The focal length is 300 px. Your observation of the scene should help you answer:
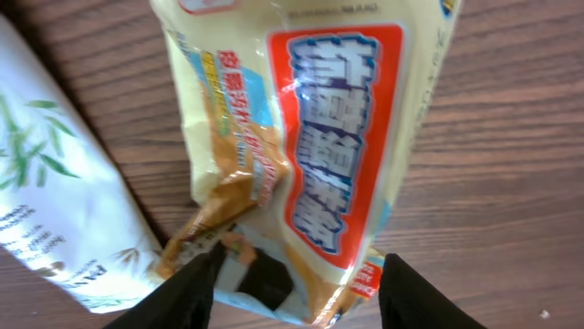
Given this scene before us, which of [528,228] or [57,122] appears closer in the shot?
[57,122]

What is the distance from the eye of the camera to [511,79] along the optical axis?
14.2 centimetres

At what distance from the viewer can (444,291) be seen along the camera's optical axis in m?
0.227

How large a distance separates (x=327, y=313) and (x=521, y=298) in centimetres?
20.4

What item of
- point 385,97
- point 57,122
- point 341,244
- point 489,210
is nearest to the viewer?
point 385,97

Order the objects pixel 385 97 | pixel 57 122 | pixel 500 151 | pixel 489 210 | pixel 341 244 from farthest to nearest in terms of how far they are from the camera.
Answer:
pixel 489 210 → pixel 500 151 → pixel 57 122 → pixel 341 244 → pixel 385 97

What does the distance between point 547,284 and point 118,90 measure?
0.316m

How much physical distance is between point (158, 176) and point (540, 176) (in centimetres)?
22.2

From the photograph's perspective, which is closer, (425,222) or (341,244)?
(341,244)

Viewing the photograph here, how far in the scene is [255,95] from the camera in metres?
0.109

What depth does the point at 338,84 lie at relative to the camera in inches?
3.59

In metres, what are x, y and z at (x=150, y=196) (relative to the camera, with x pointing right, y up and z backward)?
(-0.087, -0.019, -0.178)

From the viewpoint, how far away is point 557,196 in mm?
179

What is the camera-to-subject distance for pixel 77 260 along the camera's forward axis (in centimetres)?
15.0

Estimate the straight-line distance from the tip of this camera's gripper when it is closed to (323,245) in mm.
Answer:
23

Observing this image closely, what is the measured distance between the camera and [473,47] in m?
0.134

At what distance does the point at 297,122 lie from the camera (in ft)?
0.345

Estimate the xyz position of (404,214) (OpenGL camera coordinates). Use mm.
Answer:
(70, -31, -186)

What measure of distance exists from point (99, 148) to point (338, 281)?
137mm

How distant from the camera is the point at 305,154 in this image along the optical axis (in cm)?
10.9

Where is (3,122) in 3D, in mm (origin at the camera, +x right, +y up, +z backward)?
(-113, 17, -114)

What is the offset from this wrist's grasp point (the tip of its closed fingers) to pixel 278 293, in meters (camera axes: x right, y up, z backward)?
(-0.005, -0.020, -0.030)

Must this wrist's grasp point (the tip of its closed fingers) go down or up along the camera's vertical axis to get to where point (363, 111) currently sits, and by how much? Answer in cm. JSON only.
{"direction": "up", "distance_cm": 5.0}

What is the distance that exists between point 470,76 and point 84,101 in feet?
0.623

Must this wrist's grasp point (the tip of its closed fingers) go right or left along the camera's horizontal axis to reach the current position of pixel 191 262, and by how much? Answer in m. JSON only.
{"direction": "left", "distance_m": 0.028}

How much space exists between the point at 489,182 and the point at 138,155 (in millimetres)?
202

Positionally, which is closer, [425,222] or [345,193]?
[345,193]
